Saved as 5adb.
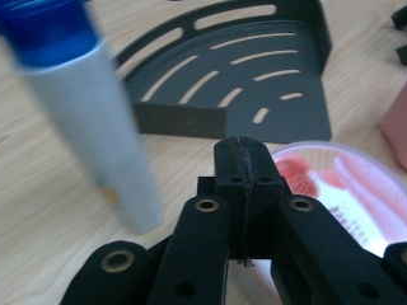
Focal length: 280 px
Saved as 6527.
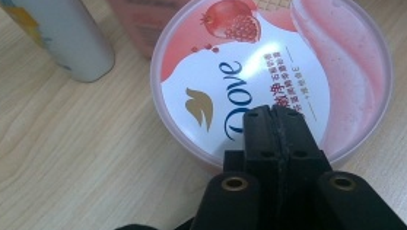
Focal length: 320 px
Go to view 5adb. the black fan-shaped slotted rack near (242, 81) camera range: 311 mm
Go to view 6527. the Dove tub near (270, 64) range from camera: 126 mm
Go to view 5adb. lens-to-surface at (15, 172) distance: 250 mm
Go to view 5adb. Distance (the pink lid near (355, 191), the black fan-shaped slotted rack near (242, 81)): 195 mm
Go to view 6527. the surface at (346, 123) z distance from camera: 94 mm
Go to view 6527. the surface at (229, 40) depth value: 134 mm
